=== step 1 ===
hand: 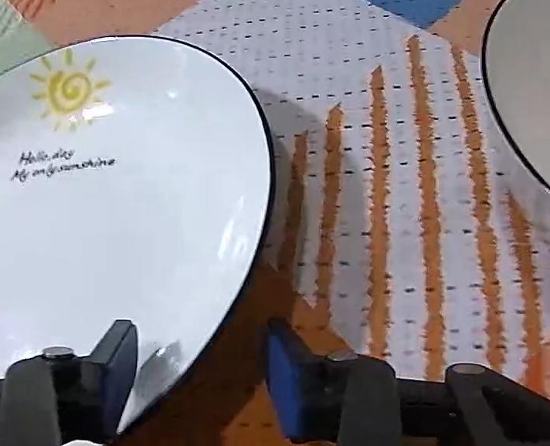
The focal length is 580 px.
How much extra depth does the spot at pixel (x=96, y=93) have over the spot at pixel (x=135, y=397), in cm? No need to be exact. 11 centimetres
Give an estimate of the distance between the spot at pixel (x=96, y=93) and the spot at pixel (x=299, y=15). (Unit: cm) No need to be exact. 10 centimetres
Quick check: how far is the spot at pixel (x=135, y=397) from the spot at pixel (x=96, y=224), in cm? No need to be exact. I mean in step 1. 10 centimetres
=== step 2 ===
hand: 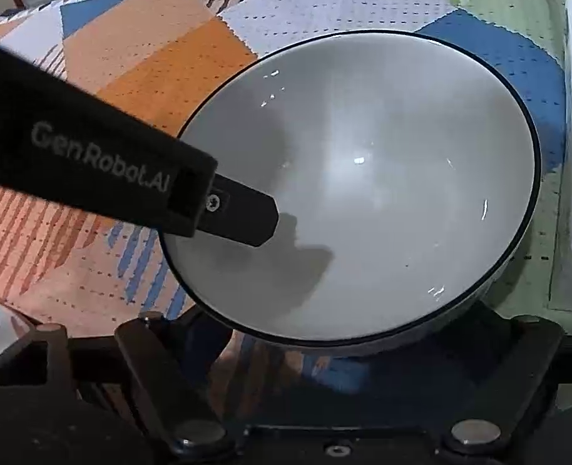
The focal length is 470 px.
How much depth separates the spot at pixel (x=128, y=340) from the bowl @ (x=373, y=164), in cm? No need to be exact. 7 centimetres
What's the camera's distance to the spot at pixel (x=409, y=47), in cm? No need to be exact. 14 centimetres
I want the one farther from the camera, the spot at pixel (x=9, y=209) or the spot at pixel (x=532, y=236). The spot at pixel (x=9, y=209)
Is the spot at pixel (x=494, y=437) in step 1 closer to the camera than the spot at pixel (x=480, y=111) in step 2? Yes
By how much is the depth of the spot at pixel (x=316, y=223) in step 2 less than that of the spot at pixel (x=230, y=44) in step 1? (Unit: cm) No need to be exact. 12 centimetres
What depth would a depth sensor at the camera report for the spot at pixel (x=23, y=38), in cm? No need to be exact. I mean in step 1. 34 centimetres
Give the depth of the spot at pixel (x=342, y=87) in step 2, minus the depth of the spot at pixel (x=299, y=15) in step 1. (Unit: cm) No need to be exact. -11 centimetres
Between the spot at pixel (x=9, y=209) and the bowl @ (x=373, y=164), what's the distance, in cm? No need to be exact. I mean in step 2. 23 centimetres
